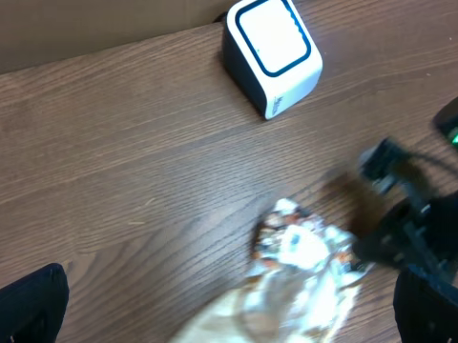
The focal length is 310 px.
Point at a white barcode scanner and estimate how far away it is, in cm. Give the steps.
Location: (273, 61)
Edge pixels: (232, 75), (305, 27)
Span in pixels = √((305 - 232)² + (75 - 27)²) = 87 px
Actual span ≈ 10.5 cm
Depth = focal length · actual span / span in pixels = 310 · 10.5 / 87 = 37.4 cm
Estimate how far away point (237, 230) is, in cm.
36.4
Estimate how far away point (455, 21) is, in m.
0.489
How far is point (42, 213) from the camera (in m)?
0.349
